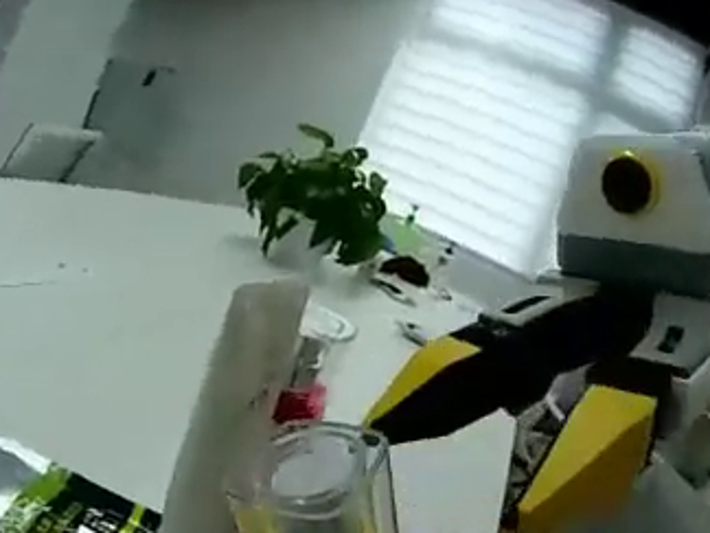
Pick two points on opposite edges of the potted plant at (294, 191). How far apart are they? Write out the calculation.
Physical size ≈ 35.2 cm
Edges: (240, 188), (383, 198)
Size in the image = √((383 - 240)² + (198 - 188)²) = 143 px
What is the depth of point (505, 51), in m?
2.174
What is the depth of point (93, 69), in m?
2.314
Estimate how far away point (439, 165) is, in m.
2.409
